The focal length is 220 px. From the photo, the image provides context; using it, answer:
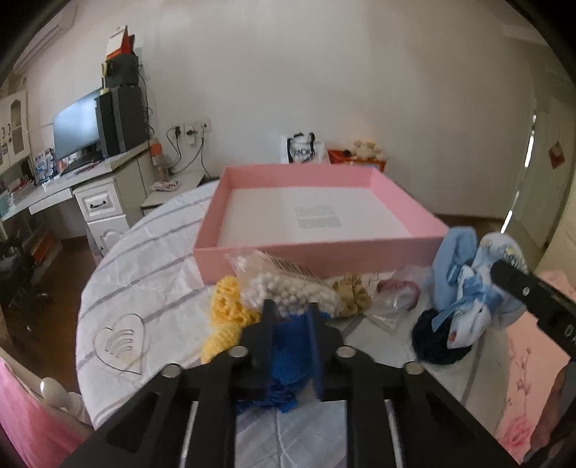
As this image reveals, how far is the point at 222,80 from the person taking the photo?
4.089 ft

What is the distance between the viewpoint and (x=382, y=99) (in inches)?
52.86

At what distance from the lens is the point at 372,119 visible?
1455 millimetres

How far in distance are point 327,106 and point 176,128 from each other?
1.155 metres

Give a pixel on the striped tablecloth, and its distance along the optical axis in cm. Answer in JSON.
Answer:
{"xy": [144, 274], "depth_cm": 25.0}

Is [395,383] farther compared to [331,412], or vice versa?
[331,412]

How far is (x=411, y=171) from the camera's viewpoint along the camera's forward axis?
1.722 m

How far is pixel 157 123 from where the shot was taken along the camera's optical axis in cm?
137.0

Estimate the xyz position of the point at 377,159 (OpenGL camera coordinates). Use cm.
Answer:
(62.2, 63.7, -135.8)

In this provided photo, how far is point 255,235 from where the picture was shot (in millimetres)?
315

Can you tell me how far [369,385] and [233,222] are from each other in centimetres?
31.2

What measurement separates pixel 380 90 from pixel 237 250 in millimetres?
1818

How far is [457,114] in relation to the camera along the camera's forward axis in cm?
132.1

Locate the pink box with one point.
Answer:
[317,259]

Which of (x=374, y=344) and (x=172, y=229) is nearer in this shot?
(x=374, y=344)

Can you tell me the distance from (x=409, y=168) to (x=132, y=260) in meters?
2.095

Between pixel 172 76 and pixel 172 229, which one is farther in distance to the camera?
pixel 172 76

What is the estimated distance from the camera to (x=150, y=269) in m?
0.259

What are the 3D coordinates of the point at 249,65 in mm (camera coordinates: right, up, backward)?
(-250, 1329, -1189)
